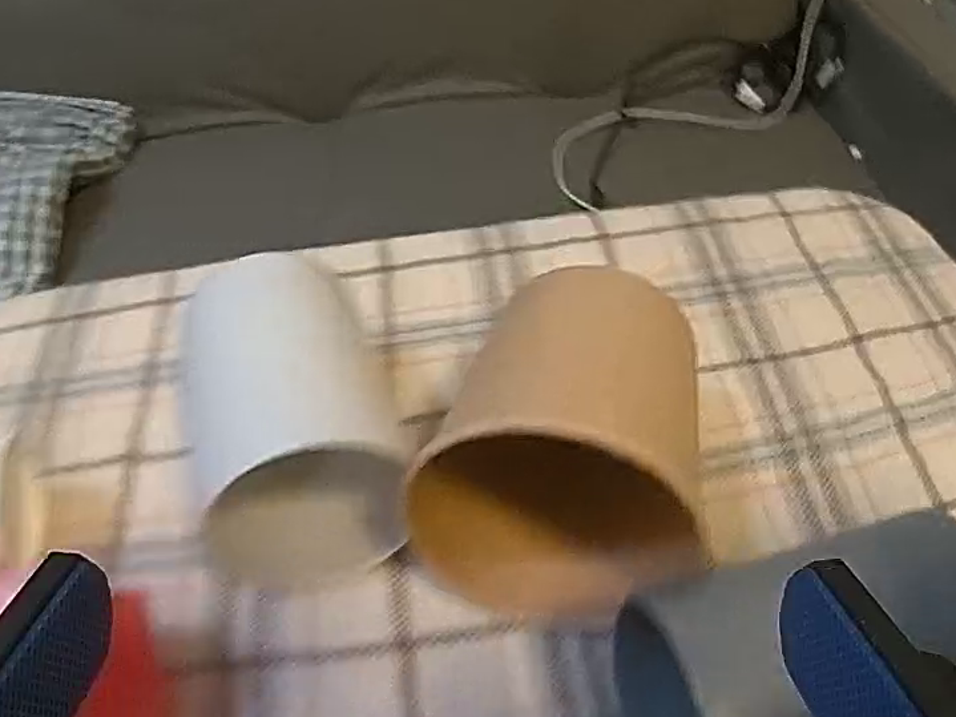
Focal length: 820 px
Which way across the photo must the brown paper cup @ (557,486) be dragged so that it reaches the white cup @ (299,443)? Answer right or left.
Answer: left
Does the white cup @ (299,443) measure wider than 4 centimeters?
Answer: yes
